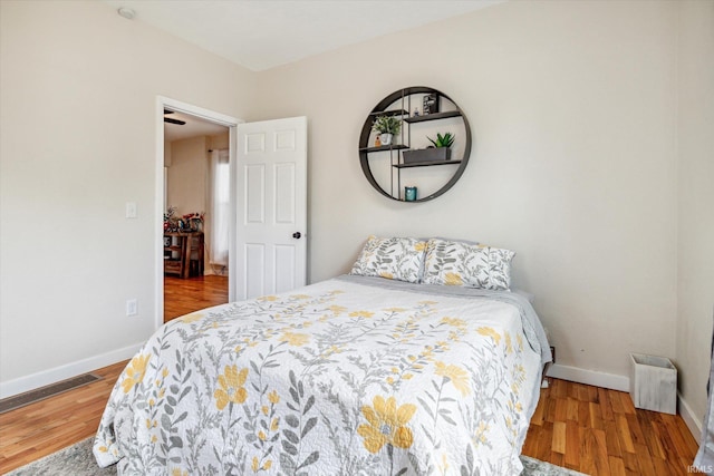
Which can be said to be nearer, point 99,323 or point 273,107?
point 99,323

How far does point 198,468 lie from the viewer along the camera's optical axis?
4.38 ft

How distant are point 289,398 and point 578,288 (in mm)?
2135

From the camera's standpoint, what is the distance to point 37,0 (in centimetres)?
237

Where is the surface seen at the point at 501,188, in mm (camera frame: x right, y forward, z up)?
(1043, 2703, 354)

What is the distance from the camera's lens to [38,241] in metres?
2.41

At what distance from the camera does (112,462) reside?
5.17ft

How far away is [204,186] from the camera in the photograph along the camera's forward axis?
21.7 ft

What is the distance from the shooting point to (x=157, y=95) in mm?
3055

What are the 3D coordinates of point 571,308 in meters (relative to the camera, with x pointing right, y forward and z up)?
(1.44, 2.51, -0.47)

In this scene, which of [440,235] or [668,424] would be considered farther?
[440,235]

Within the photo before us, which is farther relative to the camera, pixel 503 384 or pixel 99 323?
pixel 99 323

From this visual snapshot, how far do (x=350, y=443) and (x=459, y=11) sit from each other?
2.97 metres

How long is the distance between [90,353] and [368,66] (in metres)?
3.14

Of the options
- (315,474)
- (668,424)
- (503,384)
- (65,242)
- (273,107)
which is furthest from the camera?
(273,107)

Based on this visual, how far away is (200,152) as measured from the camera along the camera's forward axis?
6664 mm

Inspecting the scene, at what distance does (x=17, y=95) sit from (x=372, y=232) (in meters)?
2.55

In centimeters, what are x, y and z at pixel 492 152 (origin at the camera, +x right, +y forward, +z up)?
(99, 273, 63)

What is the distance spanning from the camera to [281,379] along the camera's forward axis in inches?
47.7

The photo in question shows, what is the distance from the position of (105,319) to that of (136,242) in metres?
0.61

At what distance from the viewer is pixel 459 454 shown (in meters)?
1.00

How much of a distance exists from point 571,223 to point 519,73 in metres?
1.11

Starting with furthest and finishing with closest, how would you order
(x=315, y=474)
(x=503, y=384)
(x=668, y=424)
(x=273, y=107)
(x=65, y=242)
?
(x=273, y=107)
(x=65, y=242)
(x=668, y=424)
(x=503, y=384)
(x=315, y=474)
